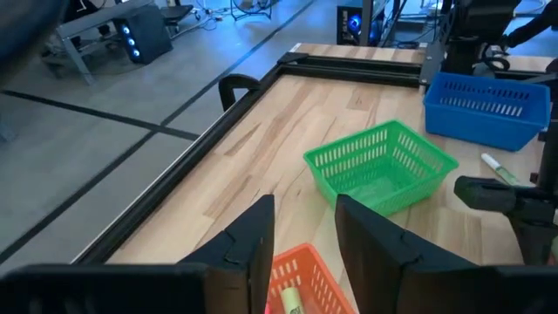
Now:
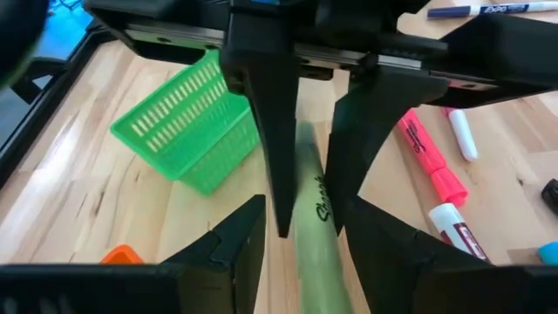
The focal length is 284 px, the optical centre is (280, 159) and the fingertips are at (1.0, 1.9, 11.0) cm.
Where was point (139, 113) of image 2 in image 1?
[324, 151]
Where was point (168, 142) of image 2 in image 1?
[330, 177]
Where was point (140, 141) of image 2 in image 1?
[315, 170]
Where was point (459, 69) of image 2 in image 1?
out of view
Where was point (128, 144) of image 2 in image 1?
[311, 168]
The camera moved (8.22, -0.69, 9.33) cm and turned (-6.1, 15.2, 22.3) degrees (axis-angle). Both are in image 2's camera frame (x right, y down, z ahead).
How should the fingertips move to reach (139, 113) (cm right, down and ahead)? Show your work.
Match in image 1: (324, 151)
Lens distortion: small
With the camera's turn undone = (324, 151) rotated by (6.1, -15.2, -22.3) degrees = (238, 120)
Disparity in x = 238 − 139 = 99 px
Pixels from centre = 238 − 280 = -42 px
Depth = (focal length × move right − pixels from centre × move ahead) ÷ disparity = (284 × 8.22 − (-42) × 9.33) ÷ 99 = (2334.48 − (-391.86)) ÷ 99 = 2726.34 ÷ 99 = 27.5 cm
Right of the camera ≈ -13.8 cm
Down from the camera ≈ -4.5 cm
Offset = (right, down, depth) − fingertips = (-13.8, -4.5, 27.5) − (1.0, 1.9, 11.0) = (-14.8, -6.4, 16.5) cm
Would closing now pinch that exact spot? no
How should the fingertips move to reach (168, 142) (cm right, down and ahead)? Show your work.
Match in image 1: (330, 177)
Lens distortion: small
With the camera's turn undone = (330, 177) rotated by (6.1, -15.2, -22.3) degrees = (253, 142)
Disparity in x = 253 − 168 = 85 px
Pixels from centre = 253 − 280 = -27 px
Depth = (focal length × move right − pixels from centre × move ahead) ÷ disparity = (284 × 8.22 − (-27) × 9.33) ÷ 85 = (2334.48 − (-251.91)) ÷ 85 = 2586.39 ÷ 85 = 30.4 cm
Right of the camera = (x − centre x) × depth ÷ focal length = (168 − 280) × 30.4 ÷ 284 = -12.0 cm
Down from the camera = (y − centre y) × depth ÷ focal length = (142 − 159) × 30.4 ÷ 284 = -1.8 cm
Offset = (right, down, depth) − fingertips = (-12.0, -1.8, 30.4) − (1.0, 1.9, 11.0) = (-13.0, -3.7, 19.4) cm
Would closing now pinch that exact spot? no
